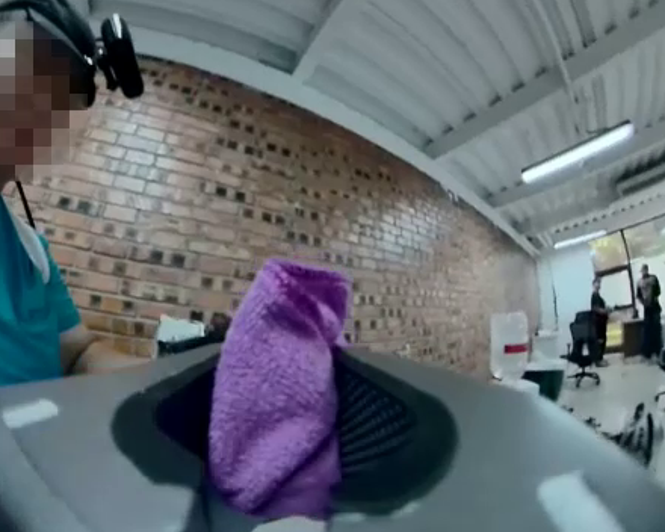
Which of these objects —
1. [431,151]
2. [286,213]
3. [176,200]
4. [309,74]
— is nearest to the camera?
[176,200]

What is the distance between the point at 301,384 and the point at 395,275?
1.260 meters

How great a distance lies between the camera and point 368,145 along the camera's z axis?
4.534 ft

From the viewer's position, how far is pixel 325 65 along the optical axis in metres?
1.209

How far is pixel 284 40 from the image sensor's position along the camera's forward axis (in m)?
1.000

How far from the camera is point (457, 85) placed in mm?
1361

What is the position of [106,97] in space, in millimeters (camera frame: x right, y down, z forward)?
(-898, -678, 483)

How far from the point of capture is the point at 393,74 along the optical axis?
130.1 centimetres

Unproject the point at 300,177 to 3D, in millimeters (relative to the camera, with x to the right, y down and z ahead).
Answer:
(-144, -415, 1006)

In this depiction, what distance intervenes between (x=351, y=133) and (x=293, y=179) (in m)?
0.622

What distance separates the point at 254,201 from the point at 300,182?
0.858 feet

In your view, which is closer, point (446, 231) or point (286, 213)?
point (286, 213)

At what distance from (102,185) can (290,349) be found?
2.973ft

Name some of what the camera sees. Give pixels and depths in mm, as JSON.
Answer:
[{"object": "purple cloth", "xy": [278, 387], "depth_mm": 86}]

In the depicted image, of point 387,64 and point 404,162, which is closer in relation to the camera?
point 387,64

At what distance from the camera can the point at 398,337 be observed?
124.1cm

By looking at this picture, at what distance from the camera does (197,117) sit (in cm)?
73.2

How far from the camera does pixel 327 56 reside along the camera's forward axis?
114.1cm
